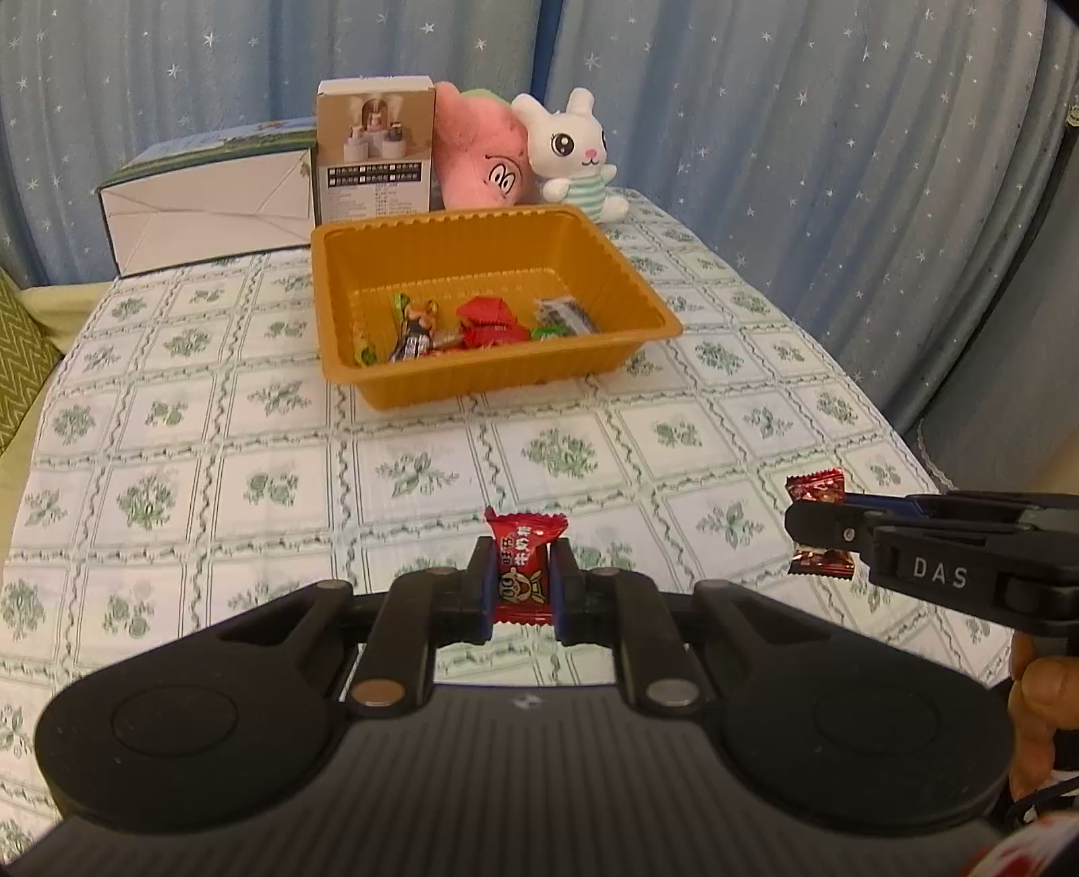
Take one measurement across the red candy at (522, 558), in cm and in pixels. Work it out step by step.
True size ≈ 3.4 cm
Opposite edges: (516, 622), (527, 513)
Size in the image = √((527 - 516)² + (622 - 513)²) = 110 px
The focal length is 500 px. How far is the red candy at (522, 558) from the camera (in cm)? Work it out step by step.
Depth = focal length · true size / size in the image = 500 · 3.4 / 110 = 15.5 cm
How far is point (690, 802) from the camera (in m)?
0.040
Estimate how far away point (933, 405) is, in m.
1.042
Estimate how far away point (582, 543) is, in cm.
30.9
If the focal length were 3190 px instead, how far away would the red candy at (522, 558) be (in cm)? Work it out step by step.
Depth = focal length · true size / size in the image = 3190 · 3.4 / 110 = 98.6 cm
